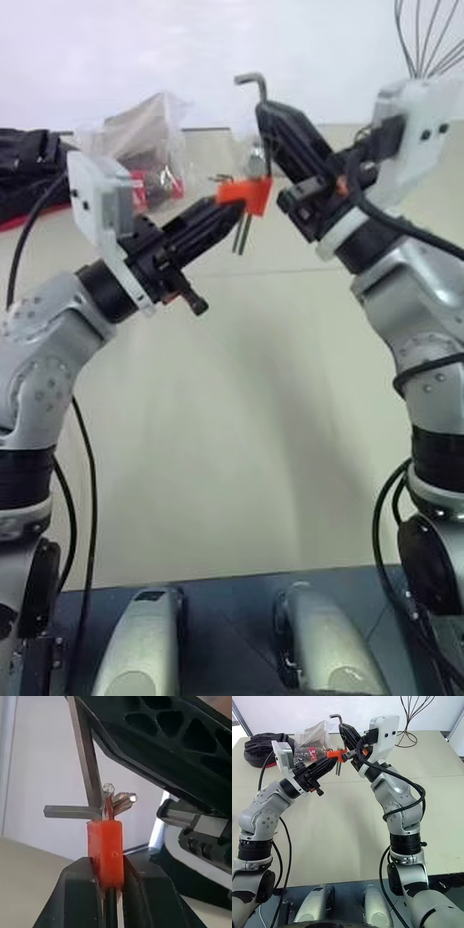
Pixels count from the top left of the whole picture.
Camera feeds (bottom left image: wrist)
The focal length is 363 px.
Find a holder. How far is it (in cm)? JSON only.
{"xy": [103, 853], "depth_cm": 9.1}
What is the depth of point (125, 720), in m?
0.095
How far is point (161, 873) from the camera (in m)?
0.082
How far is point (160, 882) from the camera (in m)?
0.078
